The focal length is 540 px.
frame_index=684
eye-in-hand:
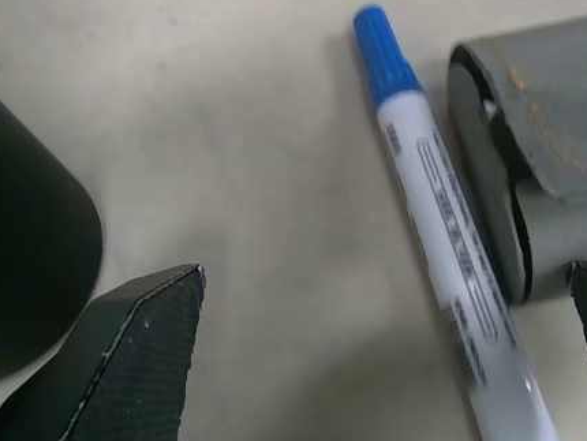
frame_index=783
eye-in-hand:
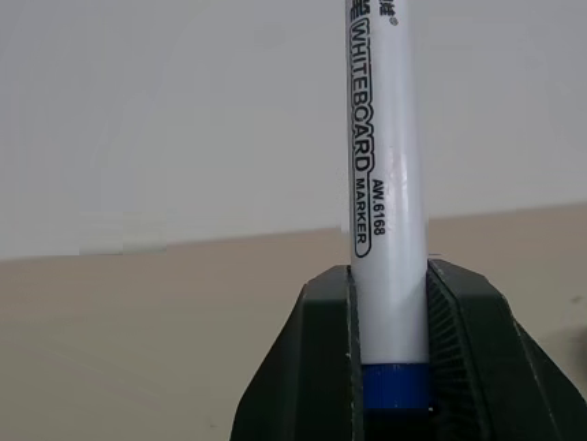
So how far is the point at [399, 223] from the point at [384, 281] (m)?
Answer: 0.011
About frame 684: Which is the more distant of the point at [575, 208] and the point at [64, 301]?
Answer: point at [64, 301]
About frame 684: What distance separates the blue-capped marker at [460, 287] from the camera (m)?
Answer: 0.110
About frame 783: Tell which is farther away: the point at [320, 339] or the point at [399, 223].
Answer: point at [399, 223]
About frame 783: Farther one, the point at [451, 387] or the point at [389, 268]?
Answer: point at [389, 268]
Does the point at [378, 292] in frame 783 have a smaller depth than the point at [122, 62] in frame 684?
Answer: yes
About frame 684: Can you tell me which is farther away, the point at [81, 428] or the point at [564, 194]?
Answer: point at [564, 194]
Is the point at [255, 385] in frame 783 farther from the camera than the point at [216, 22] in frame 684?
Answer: no
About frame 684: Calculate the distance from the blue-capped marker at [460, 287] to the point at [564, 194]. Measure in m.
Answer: 0.029
